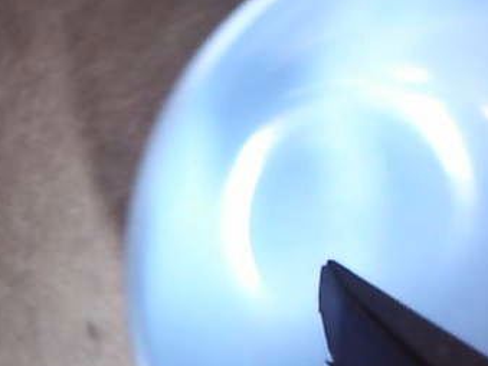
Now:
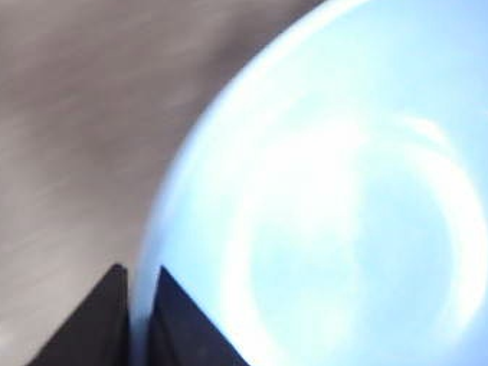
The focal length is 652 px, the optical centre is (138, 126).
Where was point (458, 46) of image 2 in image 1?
out of view
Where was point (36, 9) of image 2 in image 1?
out of view
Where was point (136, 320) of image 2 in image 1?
on the gripper
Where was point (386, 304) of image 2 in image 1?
out of view
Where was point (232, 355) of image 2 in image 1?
on the gripper
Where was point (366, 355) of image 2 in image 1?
out of view
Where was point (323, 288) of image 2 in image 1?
out of view
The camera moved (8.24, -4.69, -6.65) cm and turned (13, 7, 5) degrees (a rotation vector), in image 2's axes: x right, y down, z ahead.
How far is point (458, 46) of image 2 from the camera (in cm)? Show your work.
In image 1: out of view, so can't triangulate
Depth by eye ≈ 13.4 cm
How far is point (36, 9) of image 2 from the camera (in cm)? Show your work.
In image 1: out of view, so can't triangulate
Depth by eye ≈ 28.7 cm
